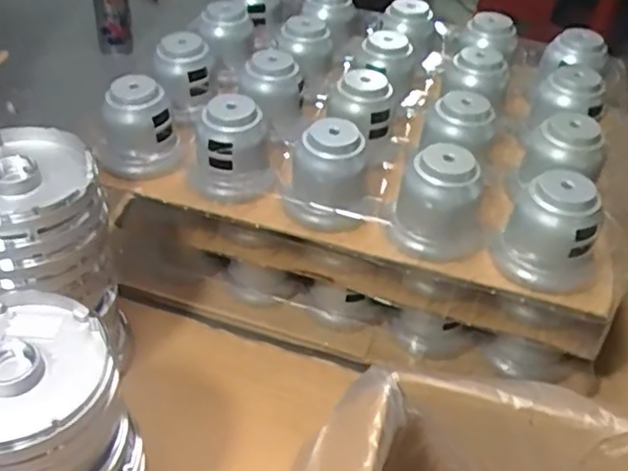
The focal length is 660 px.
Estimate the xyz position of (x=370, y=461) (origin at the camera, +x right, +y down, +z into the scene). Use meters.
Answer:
(0.035, 0.139, 0.410)

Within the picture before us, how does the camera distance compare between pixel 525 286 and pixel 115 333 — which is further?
pixel 115 333

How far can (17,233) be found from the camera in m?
0.515

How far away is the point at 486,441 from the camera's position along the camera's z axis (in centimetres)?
48.1

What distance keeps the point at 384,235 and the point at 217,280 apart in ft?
0.807

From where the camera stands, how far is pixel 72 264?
55.7 centimetres

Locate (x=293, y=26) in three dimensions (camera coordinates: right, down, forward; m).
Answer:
(-0.025, -0.254, 0.802)

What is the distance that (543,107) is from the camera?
76.4cm

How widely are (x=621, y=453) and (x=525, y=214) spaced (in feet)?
0.700

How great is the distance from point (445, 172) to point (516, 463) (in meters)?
0.246

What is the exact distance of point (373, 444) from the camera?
41.8 cm

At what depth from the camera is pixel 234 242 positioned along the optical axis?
0.737 metres

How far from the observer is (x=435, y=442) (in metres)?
0.494

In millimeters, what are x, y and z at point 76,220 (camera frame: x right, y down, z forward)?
(-199, -13, 544)

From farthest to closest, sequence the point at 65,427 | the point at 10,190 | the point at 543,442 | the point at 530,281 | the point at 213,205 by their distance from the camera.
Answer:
the point at 213,205 → the point at 530,281 → the point at 10,190 → the point at 543,442 → the point at 65,427

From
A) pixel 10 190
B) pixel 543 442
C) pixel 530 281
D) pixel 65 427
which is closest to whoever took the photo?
pixel 65 427

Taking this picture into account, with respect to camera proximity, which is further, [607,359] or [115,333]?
[607,359]

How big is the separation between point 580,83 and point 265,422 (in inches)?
19.44

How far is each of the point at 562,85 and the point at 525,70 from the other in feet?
0.510

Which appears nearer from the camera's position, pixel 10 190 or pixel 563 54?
pixel 10 190

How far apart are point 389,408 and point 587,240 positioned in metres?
0.254

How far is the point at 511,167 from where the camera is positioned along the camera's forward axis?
28.02 inches

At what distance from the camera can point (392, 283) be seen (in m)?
0.714
